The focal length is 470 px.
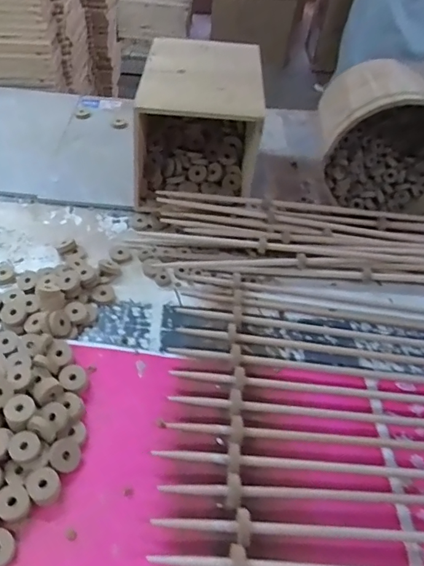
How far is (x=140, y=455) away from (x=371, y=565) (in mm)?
267

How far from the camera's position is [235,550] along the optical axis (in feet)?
1.533

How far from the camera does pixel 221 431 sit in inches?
21.53

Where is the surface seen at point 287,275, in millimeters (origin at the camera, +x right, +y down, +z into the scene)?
(116, -12, 754)

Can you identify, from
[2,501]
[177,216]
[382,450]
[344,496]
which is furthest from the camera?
[177,216]

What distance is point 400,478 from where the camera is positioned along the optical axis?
0.550m

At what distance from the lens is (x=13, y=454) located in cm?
49.3

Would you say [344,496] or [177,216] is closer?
[344,496]

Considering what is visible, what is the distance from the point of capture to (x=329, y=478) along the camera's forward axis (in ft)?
1.784

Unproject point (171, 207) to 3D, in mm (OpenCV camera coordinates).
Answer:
(-72, -131, 807)

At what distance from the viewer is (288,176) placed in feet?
3.189

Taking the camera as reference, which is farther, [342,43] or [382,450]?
[342,43]

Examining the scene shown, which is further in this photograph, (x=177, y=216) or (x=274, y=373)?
(x=177, y=216)

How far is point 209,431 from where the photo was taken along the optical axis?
549 mm

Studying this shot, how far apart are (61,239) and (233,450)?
45.4cm

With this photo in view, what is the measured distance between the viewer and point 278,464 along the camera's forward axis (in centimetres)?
54.2

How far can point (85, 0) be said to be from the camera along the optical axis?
1523mm

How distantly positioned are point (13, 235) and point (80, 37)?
0.924 meters

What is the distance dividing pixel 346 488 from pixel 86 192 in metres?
0.643

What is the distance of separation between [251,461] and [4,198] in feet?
2.068

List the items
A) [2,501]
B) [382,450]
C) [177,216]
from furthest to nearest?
1. [177,216]
2. [382,450]
3. [2,501]

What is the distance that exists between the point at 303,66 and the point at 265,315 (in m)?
2.349

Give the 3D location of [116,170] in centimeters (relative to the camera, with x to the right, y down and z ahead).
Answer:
(-18.7, -21.9, 88.7)
